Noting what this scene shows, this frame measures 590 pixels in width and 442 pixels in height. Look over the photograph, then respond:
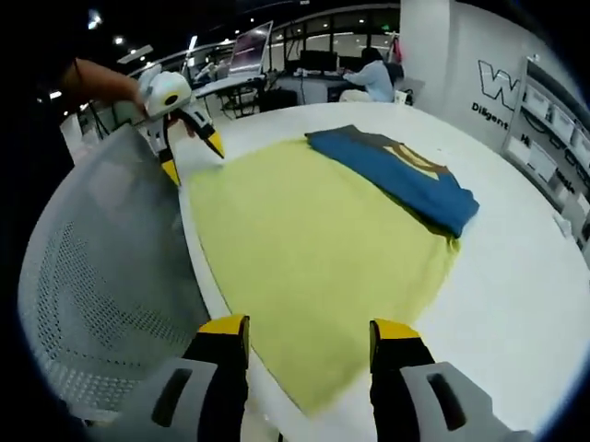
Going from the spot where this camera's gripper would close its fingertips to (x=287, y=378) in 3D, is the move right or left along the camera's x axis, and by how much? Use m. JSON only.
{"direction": "left", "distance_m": 0.026}

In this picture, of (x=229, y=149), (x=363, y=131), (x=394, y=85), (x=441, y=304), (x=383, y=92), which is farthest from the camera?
(x=394, y=85)

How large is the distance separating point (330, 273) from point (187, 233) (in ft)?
0.595

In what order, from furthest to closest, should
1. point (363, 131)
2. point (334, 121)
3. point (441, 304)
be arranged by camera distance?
point (334, 121) > point (363, 131) > point (441, 304)

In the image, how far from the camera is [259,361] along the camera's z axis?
12.7 centimetres

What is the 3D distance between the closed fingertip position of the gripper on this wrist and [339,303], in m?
0.039

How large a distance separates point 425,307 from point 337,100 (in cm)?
233.4

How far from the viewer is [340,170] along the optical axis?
0.296 metres

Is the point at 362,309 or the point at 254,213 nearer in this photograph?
the point at 362,309

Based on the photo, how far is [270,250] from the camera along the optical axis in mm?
199

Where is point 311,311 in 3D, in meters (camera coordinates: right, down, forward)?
(0.005, 0.069, 0.156)

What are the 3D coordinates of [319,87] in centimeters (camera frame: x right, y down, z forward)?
(15.6, -163.3, 179.5)

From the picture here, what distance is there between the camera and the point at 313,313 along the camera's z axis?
0.155 meters

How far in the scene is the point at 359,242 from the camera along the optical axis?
20.4 centimetres

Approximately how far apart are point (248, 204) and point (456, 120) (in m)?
2.772

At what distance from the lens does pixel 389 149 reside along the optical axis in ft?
1.182

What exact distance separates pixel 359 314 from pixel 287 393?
0.090 metres

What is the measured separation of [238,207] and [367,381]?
9.38 inches

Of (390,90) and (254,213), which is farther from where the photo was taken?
(390,90)

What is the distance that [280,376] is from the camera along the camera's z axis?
11.9cm

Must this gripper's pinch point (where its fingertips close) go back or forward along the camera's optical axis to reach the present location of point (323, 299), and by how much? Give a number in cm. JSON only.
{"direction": "forward", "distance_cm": 3.5}

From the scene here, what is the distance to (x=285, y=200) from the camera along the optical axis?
0.819 feet

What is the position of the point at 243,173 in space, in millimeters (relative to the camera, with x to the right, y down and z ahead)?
(-100, -93, 297)

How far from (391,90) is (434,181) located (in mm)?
2073

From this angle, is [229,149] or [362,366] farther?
[229,149]

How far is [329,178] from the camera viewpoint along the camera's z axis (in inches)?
11.08

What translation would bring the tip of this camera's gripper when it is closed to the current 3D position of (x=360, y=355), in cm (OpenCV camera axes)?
(3.3, 4.5, 0.1)
